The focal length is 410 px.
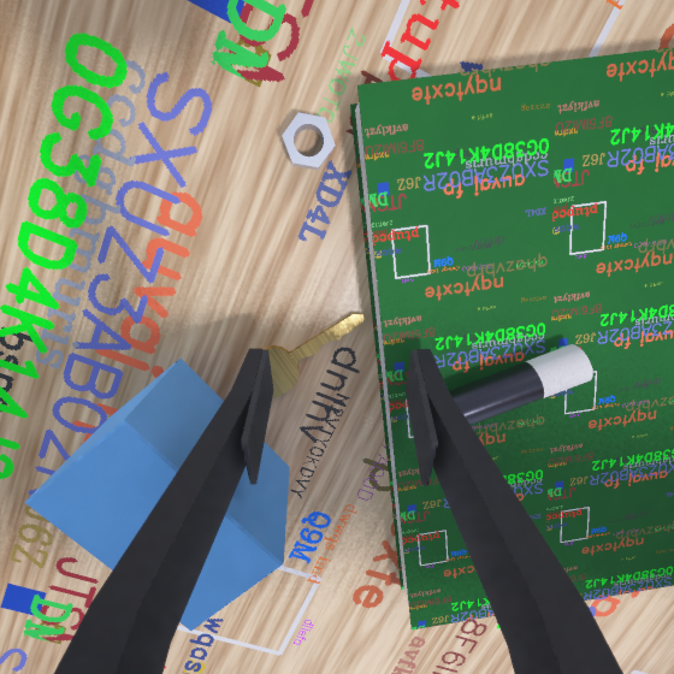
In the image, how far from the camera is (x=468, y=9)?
141 mm

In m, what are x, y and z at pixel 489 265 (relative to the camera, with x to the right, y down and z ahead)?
(0.053, -0.025, 0.143)

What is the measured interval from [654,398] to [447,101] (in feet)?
0.46

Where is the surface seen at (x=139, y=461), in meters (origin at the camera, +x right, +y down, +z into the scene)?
(-0.057, 0.036, 0.117)

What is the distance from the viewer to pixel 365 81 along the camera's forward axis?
145mm

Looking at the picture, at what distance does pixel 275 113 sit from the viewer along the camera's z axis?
0.477ft

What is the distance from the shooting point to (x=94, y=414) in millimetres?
171

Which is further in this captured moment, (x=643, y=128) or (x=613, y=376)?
(x=613, y=376)

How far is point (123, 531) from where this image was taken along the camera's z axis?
0.12 m

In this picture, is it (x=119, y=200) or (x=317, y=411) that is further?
(x=317, y=411)

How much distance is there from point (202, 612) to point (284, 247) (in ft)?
0.42

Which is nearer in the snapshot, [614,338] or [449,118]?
[449,118]

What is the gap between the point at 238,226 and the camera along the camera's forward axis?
155 mm

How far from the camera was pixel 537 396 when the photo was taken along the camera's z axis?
14.3 cm

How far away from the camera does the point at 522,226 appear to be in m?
0.14

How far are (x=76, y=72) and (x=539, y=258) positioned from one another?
0.560 ft

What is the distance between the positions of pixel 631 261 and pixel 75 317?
0.21 metres
